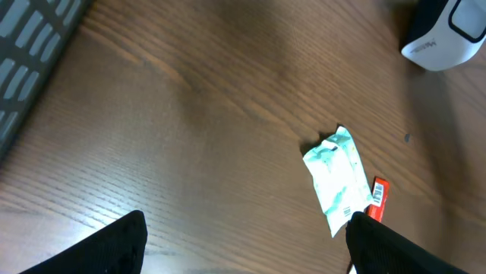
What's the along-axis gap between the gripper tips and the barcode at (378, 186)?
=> about 23.5 centimeters
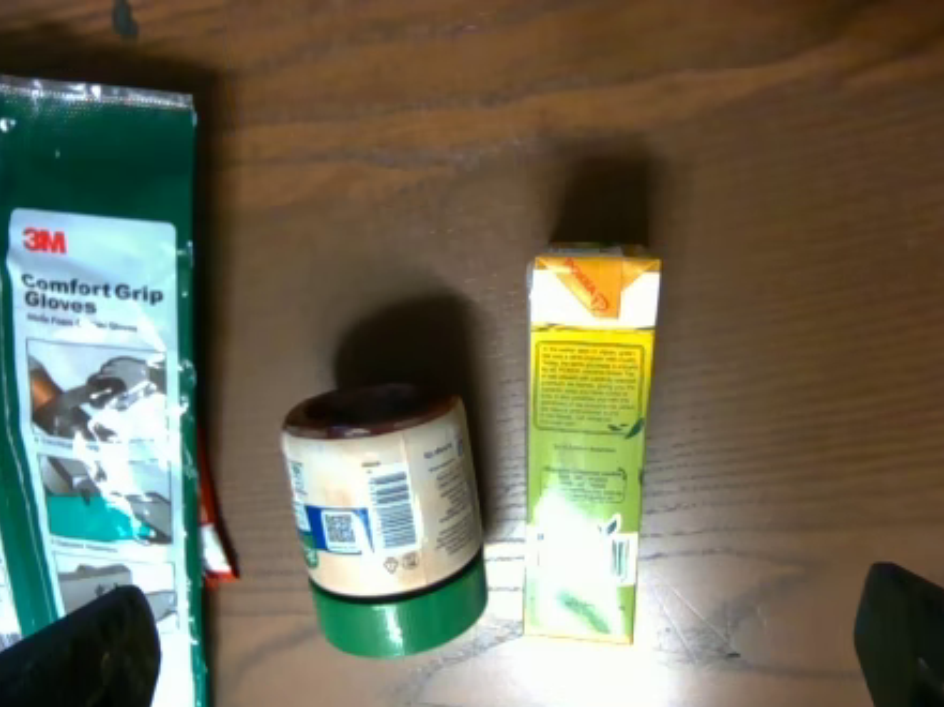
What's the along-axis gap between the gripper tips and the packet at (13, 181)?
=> about 18.0 centimeters
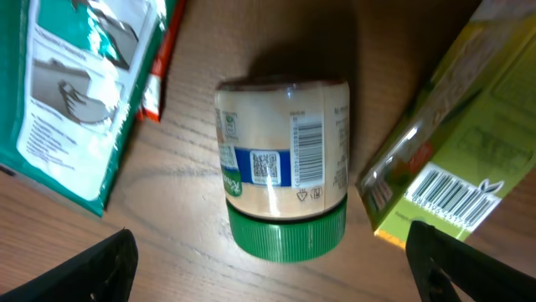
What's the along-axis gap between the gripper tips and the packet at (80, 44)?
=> about 8.2 centimeters
